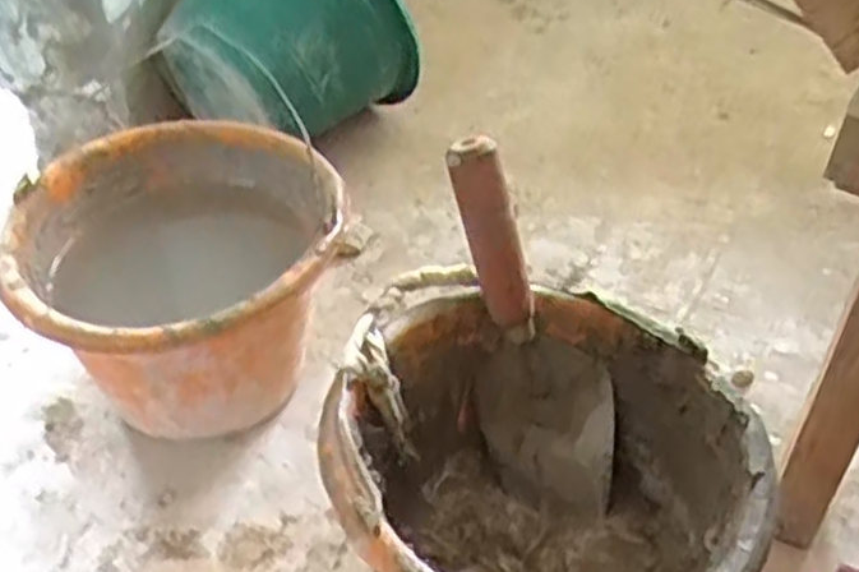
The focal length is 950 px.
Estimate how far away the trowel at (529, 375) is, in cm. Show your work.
Endpoints: (492, 138), (536, 503)
True size: about 24.8 cm
Apparent size = sqrt((536 - 492)^2 + (503 - 138)^2) = 368 px
Depth = focal length * true size / apparent size = 950 * 24.8 / 368 = 64.0 cm
